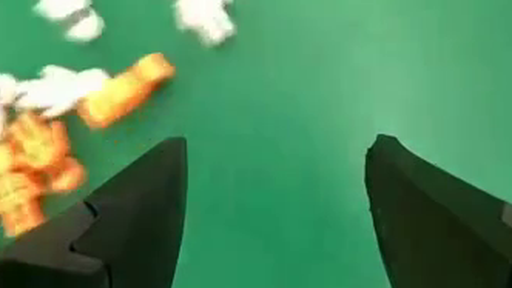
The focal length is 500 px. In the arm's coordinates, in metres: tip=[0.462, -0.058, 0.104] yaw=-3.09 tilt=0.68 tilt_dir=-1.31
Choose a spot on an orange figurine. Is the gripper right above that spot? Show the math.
Orange figurine: pixel (113, 102)
Where the gripper would land: (290, 189)
Gap right in the picture ≈ -0.063 m
Gap up in the picture ≈ 0.031 m
Picture right, in the arm's axes = (cos(yaw), sin(yaw)) = (cos(-3.09), sin(-3.09)) = (-0.999, -0.052)
Picture up, in the arm's axes = (-sin(yaw), cos(yaw)) = (0.052, -0.999)
Move = gap right × picture right + gap up × picture up = -0.063 × (-0.999, -0.052) + 0.031 × (0.052, -0.999) = (0.065, -0.028) m
Goal = tip + move = (0.462, -0.058) + (0.065, -0.028) = (0.527, -0.086) m
Length of the move = √(0.065² + (-0.028)²) = 0.071 m
Lined up (within 0.02 m)? 0.071 ≥ 0.02, so no
